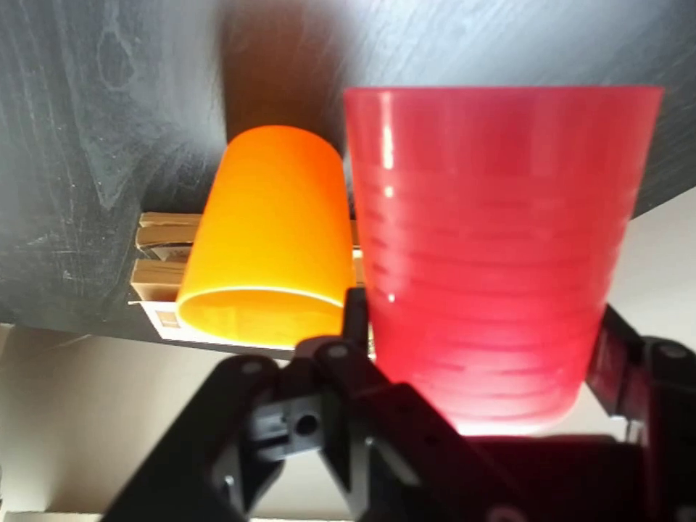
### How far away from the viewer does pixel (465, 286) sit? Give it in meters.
0.113 m.

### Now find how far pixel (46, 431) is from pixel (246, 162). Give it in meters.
1.443 m.

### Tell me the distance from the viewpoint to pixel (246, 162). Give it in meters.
0.235 m.

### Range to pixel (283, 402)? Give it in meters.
0.113 m.

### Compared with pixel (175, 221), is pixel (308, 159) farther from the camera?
Nope.

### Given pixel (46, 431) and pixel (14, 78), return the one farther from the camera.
Pixel (46, 431).

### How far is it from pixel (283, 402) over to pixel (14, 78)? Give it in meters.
0.196 m.

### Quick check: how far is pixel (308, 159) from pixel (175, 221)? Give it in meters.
0.117 m.

